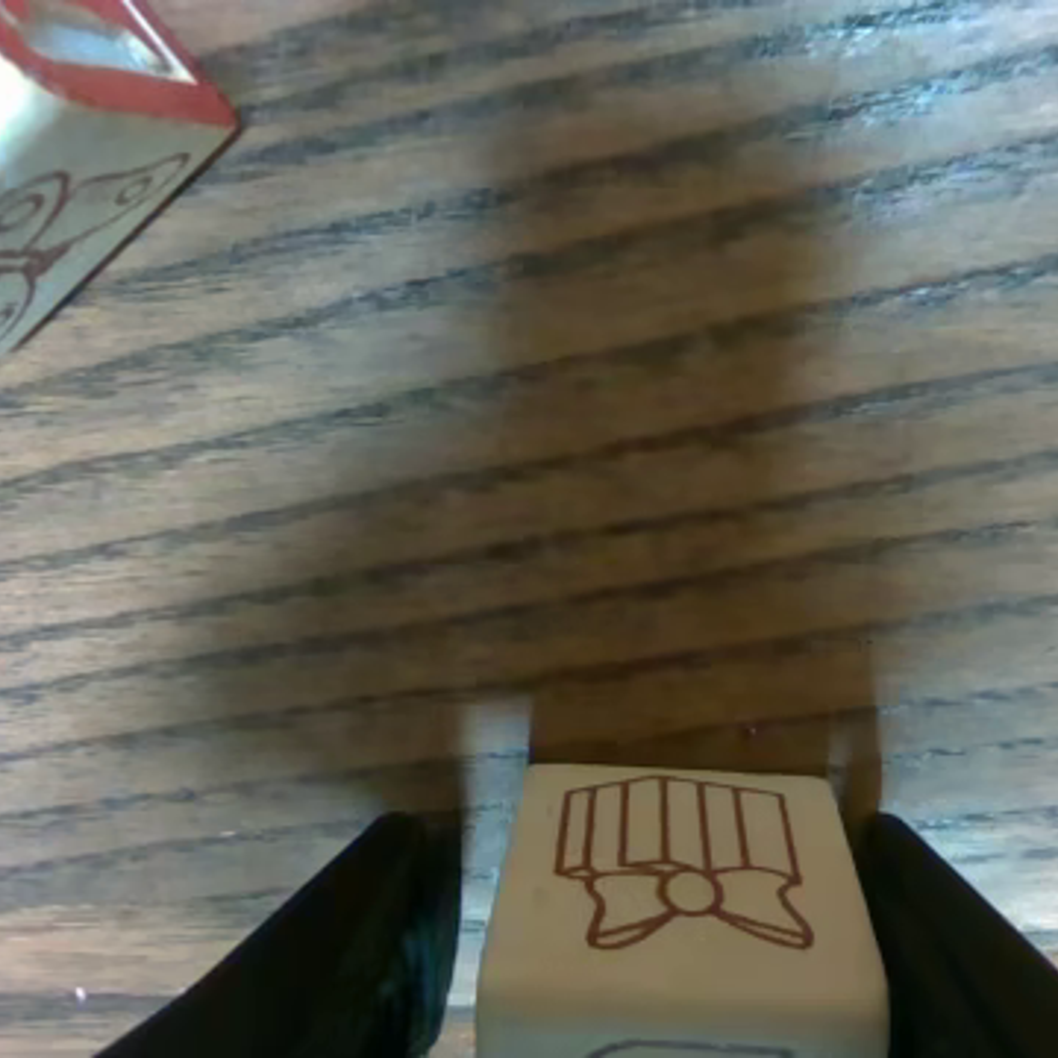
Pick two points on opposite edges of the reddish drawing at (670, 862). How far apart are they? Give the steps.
True size ≈ 2.1 cm
Opposite edges: (556, 862), (797, 862)
Size in pixels = 797 - 556 = 241 px
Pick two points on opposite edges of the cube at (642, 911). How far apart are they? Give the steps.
True size ≈ 3.0 cm
Opposite edges: (495, 911), (865, 911)
Size in pixels = 865 - 495 = 370 px
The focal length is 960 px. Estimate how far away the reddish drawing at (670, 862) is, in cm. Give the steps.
Depth = focal length * true size / size in pixels = 960 * 2.1 / 241 = 8.4 cm
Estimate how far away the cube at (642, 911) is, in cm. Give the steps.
Depth = focal length * true size / size in pixels = 960 * 3.0 / 370 = 7.8 cm
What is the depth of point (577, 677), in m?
0.093
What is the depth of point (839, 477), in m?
0.085
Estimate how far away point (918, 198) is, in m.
0.077
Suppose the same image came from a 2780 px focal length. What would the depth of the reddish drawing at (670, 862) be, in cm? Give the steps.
Depth = focal length * true size / size in pixels = 2780 * 2.1 / 241 = 24.2 cm
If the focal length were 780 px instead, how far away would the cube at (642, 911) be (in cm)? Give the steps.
Depth = focal length * true size / size in pixels = 780 * 3.0 / 370 = 6.3 cm
